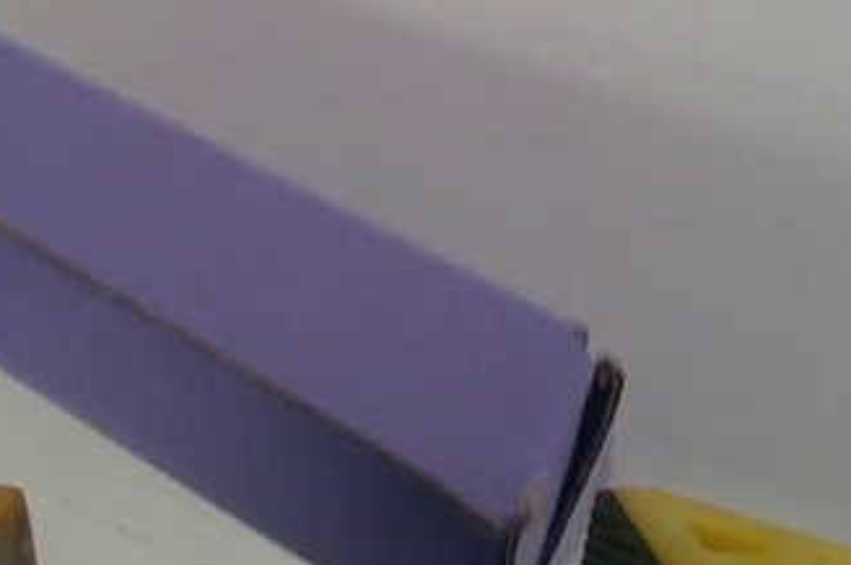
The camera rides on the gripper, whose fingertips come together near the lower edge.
the purple paper box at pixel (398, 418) separation from fingertips	3.2 cm.
